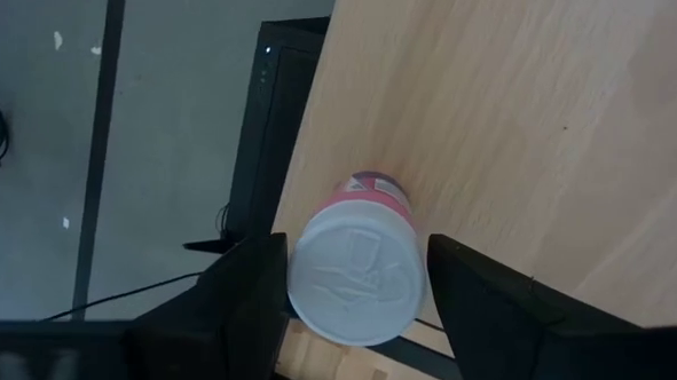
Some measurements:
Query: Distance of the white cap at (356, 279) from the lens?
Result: Looking through the camera, the white cap at (356, 279) is about 9.8cm away.
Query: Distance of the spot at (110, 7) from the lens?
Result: Looking through the camera, the spot at (110, 7) is about 118.5cm away.
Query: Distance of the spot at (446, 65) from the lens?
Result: Looking through the camera, the spot at (446, 65) is about 15.3cm away.
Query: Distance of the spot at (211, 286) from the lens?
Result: Looking through the camera, the spot at (211, 286) is about 7.1cm away.
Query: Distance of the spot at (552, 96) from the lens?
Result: Looking through the camera, the spot at (552, 96) is about 14.7cm away.
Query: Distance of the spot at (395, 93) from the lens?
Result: Looking through the camera, the spot at (395, 93) is about 16.0cm away.
